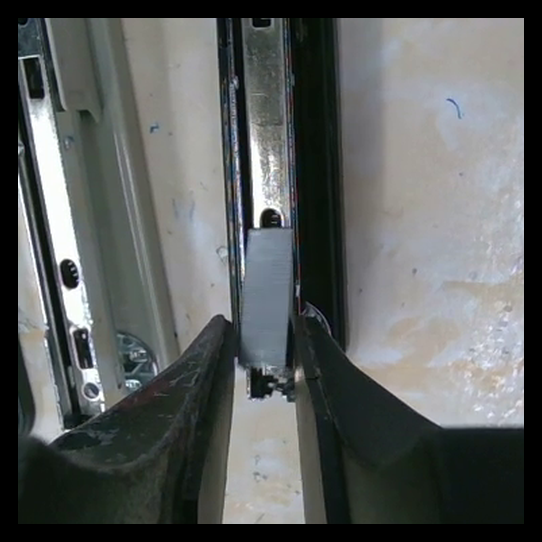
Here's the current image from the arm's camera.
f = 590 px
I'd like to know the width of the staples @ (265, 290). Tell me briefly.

Looks like 1.4 cm.

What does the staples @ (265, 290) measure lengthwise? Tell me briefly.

It measures roughly 3.9 cm.

